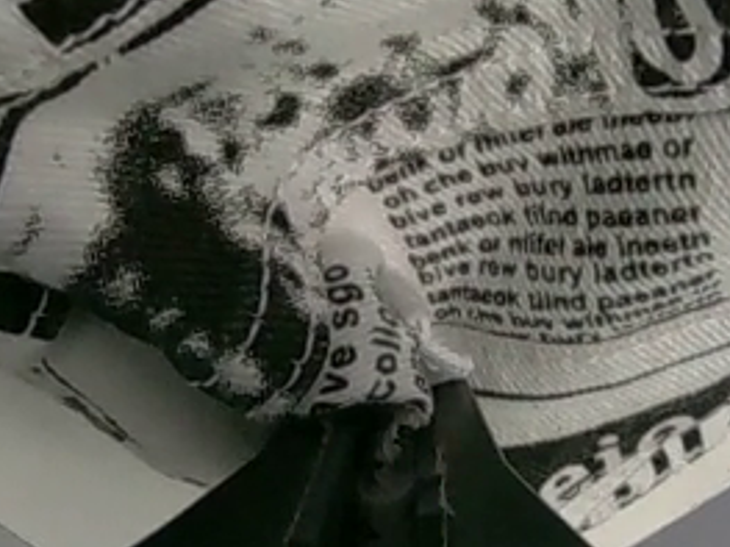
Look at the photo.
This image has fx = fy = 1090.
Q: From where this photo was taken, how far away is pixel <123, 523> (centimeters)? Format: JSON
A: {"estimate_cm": 16.4}
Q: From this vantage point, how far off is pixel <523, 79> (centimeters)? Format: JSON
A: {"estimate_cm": 12.6}
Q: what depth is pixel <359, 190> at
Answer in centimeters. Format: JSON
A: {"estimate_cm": 13.0}
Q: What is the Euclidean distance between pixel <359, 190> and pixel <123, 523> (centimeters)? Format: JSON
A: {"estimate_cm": 6.8}
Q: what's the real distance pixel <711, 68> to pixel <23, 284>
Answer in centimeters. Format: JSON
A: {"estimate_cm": 8.0}
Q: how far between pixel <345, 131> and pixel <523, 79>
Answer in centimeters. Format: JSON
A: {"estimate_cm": 2.2}
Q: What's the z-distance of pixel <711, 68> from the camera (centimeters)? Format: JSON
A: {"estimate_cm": 12.2}
